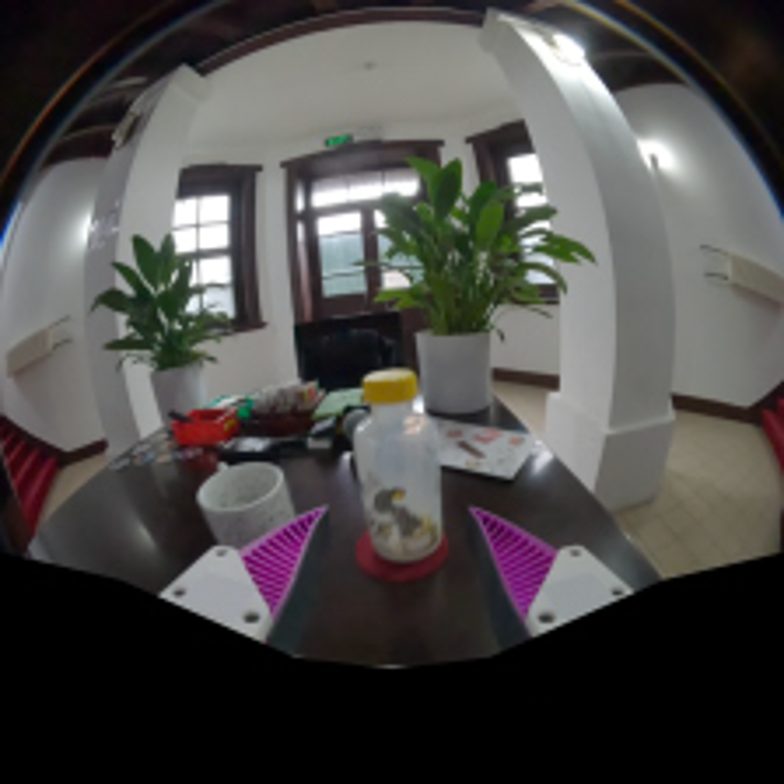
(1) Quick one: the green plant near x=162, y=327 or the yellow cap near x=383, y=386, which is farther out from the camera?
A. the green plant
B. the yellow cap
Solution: A.
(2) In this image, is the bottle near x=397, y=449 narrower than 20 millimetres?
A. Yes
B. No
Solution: B.
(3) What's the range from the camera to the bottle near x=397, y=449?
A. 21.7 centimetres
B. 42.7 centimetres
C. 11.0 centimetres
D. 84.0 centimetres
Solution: A.
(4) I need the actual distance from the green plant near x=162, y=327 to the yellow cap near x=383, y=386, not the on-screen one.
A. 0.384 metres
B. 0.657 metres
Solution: B.
